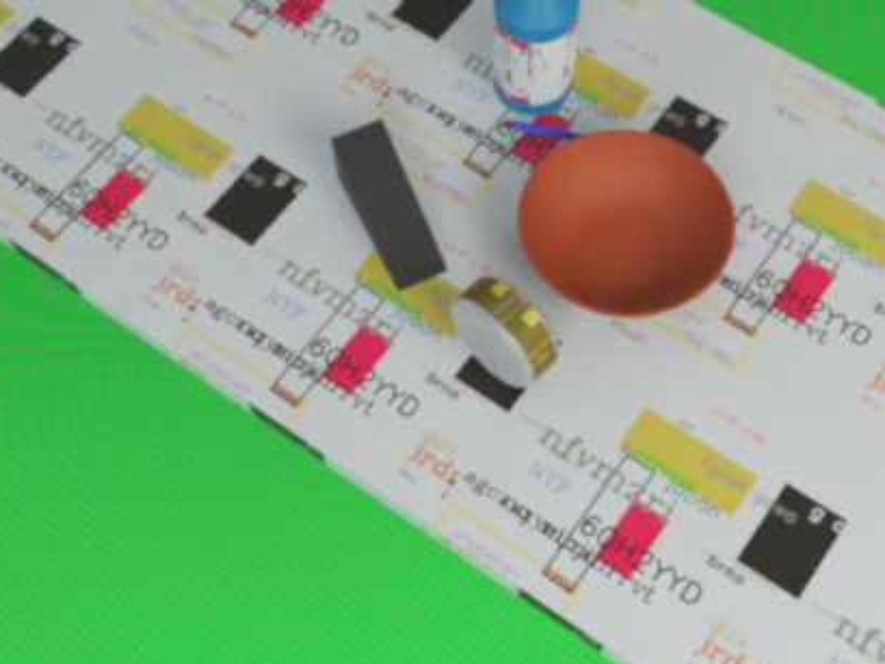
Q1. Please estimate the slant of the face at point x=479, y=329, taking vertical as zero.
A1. 1 deg

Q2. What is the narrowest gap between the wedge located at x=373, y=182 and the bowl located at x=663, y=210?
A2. 70mm

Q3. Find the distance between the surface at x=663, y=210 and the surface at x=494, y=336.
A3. 208mm

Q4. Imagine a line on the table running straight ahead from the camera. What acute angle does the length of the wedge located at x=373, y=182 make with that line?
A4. 21 deg

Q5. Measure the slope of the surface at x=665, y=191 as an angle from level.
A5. 42 deg

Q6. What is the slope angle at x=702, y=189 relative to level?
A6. 59 deg

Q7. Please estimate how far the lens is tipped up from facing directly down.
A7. 27 deg

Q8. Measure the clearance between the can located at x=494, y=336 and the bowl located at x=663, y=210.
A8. 31mm

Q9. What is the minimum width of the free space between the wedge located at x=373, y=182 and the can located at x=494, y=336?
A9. 53mm

